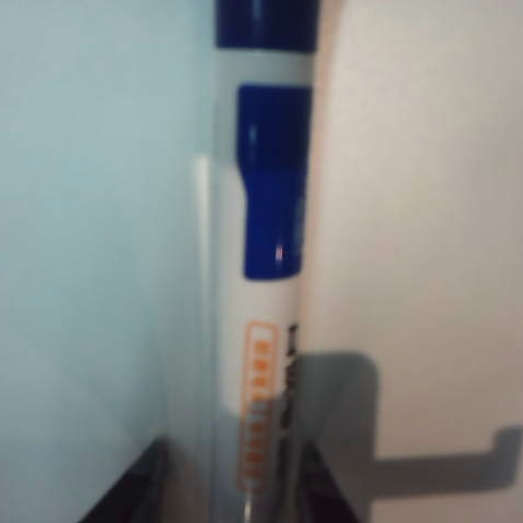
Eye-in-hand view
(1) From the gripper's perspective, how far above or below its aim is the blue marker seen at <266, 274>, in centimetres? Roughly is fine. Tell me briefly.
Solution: Move 4 cm up.
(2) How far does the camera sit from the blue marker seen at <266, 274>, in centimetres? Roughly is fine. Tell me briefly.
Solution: 8 cm or so.
